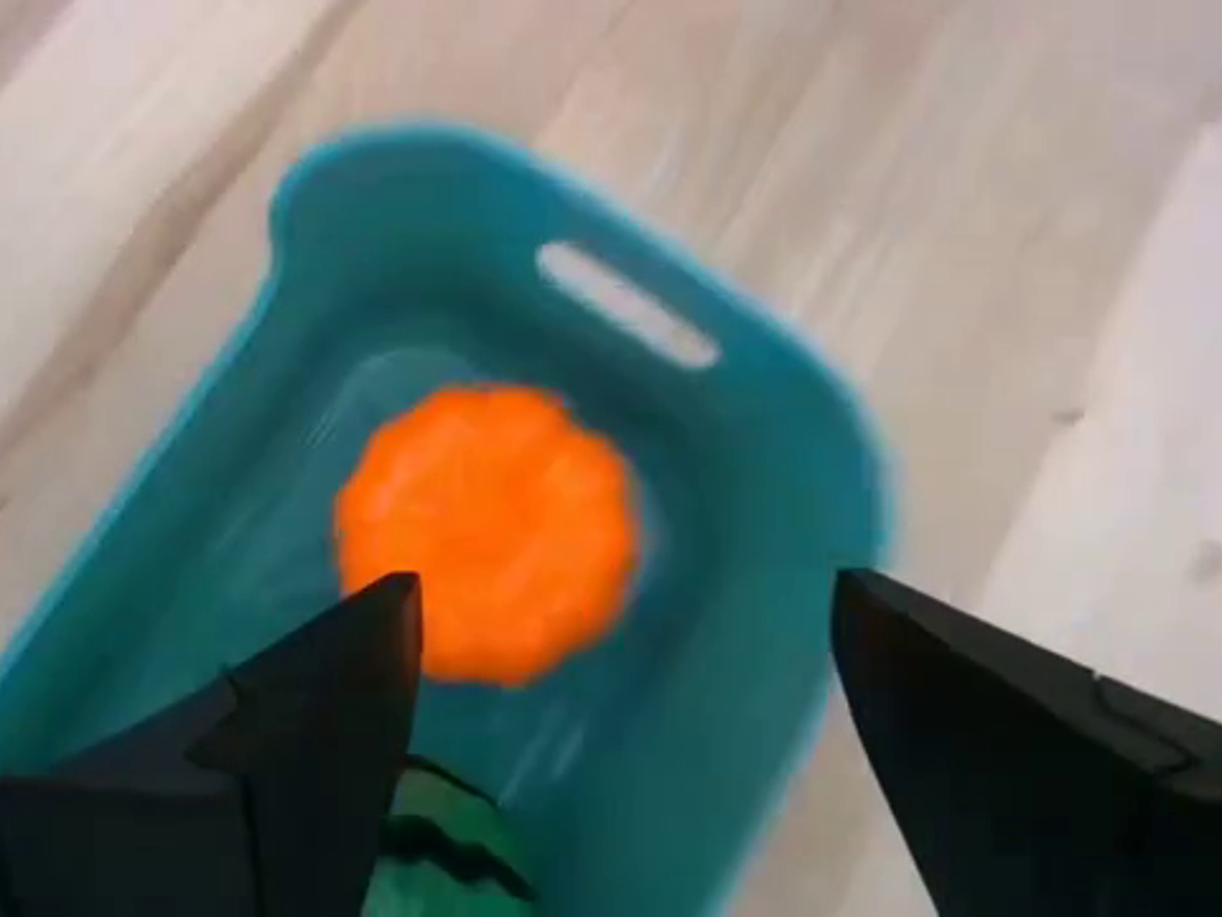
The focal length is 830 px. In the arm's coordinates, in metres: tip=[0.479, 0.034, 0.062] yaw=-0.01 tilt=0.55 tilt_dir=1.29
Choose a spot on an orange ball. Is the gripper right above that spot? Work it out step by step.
Orange ball: pixel (487, 533)
Going straight down, the gripper lands at: (561, 601)
Error right in the image ≈ -0.014 m
Error up in the image ≈ 0.012 m
Image right, in the arm's axes = (cos(yaw), sin(yaw)) = (cos(-0.01), sin(-0.01)) = (1.000, -0.010)
Image up, in the arm's axes = (-sin(yaw), cos(yaw)) = (0.010, 1.000)
Move = error right × image right + error up × image up = -0.014 × (1.000, -0.010) + 0.012 × (0.010, 1.000) = (-0.014, 0.012) m
Goal = tip + move = (0.479, 0.034) + (-0.014, 0.012) = (0.465, 0.046) m
Distance to move = √((-0.014)² + 0.012²) = 0.018 m
Lined up (within 0.02 m)? 0.018 < 0.02, so yes
